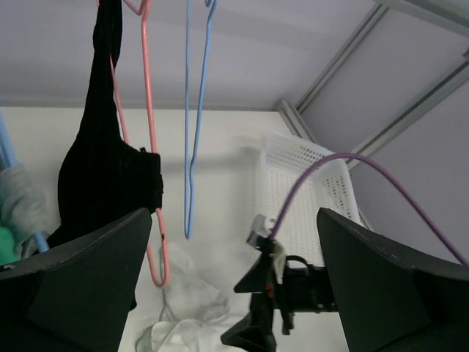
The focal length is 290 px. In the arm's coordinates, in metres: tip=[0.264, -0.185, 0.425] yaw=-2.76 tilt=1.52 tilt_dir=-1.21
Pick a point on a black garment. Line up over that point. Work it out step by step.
Black garment: pixel (106, 172)
Spot straight below the gripper: (133, 332)
Error right in the image ≈ -0.090 m
Error up in the image ≈ 0.156 m
Image right, in the arm's axes = (cos(yaw), sin(yaw)) = (cos(-2.76), sin(-2.76)) = (-0.928, -0.372)
Image up, in the arm's axes = (-sin(yaw), cos(yaw)) = (0.372, -0.928)
Move = error right * image right + error up * image up = -0.090 * (-0.928, -0.372) + 0.156 * (0.372, -0.928) = (0.142, -0.111) m
New position = tip + move = (0.264, -0.185) + (0.142, -0.111) = (0.406, -0.296) m
Length of the move = sqrt(0.142^2 + (-0.111)^2) = 0.180 m
Lined up before moving (within 0.02 m)? 0.180 >= 0.02, so no
